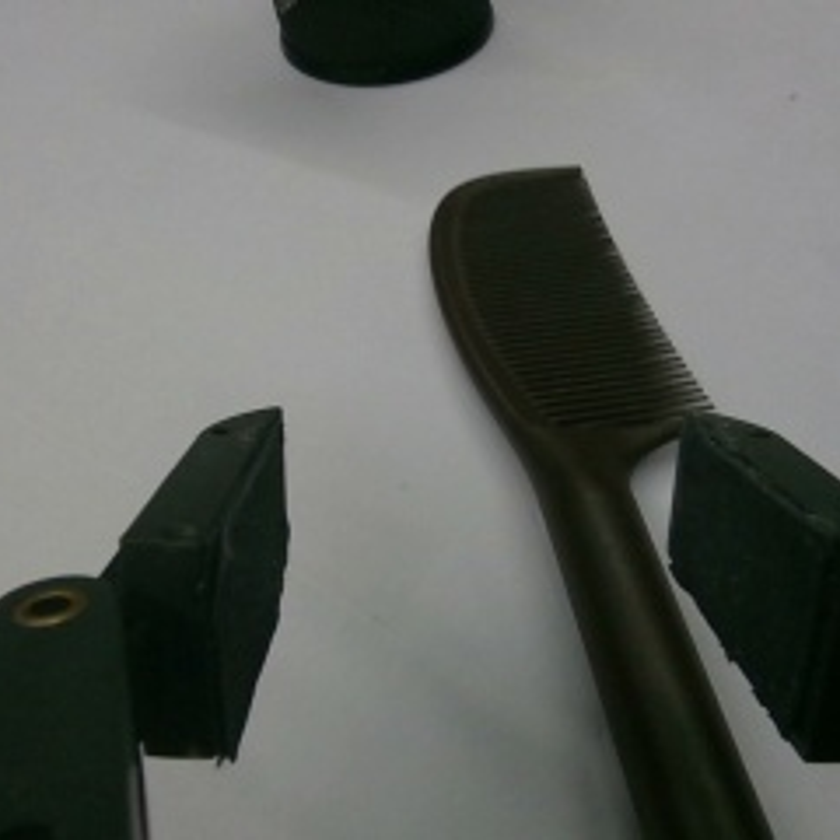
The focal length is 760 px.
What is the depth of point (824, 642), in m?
0.07
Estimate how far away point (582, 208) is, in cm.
22.0
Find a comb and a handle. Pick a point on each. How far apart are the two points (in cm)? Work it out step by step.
Comb: at (589, 390), depth ≈ 17.3 cm
Handle: at (691, 792), depth ≈ 11.6 cm
Difference in the image plane ≈ 6.4 cm
Depth difference = 17.3 − 11.6 = 5.7 cm
Straight-line distance = √(difference in the image plane² + depth difference²) = √(6.4² + 5.7²) = 8.6 cm
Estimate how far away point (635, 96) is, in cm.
25.5
